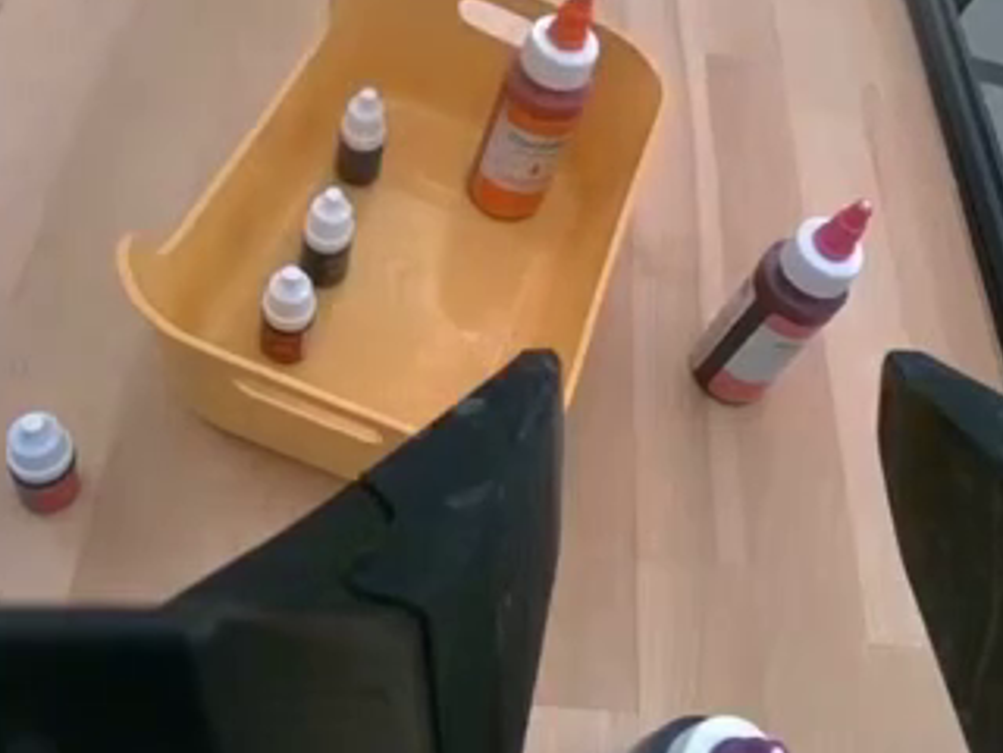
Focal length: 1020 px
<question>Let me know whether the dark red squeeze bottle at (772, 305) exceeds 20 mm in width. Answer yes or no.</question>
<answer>Yes.</answer>
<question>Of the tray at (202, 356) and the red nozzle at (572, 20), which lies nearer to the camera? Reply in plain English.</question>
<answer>In the comparison between the tray at (202, 356) and the red nozzle at (572, 20), the closer to the camera is the tray.</answer>
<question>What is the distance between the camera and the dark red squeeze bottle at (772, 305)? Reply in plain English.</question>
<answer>The dark red squeeze bottle at (772, 305) is at a depth of 383 mm.</answer>
